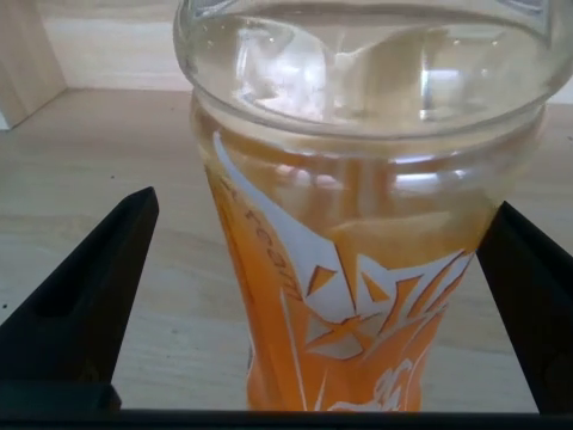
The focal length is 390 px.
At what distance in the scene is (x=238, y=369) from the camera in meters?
0.19

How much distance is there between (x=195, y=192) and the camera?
29.0 centimetres

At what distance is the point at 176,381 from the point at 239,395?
3.2cm

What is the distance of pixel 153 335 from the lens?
0.20 meters

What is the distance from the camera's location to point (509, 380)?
0.592 ft

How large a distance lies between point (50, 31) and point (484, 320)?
18.05 inches

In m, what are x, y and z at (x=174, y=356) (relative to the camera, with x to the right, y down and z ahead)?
(-0.056, 0.072, 0.195)

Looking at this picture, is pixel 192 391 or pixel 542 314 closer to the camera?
pixel 542 314

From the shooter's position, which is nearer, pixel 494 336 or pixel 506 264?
pixel 506 264

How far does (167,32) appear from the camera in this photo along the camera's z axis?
376 mm

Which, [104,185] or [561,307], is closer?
[561,307]

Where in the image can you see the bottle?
(356, 287)

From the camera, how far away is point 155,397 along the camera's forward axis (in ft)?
0.60

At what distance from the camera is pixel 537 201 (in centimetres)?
27.9

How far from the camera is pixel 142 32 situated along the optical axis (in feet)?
1.24

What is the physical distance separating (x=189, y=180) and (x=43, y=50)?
0.24 metres

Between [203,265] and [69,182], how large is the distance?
5.98 inches

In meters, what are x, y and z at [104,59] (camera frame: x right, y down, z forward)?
(-0.192, -0.164, 0.406)
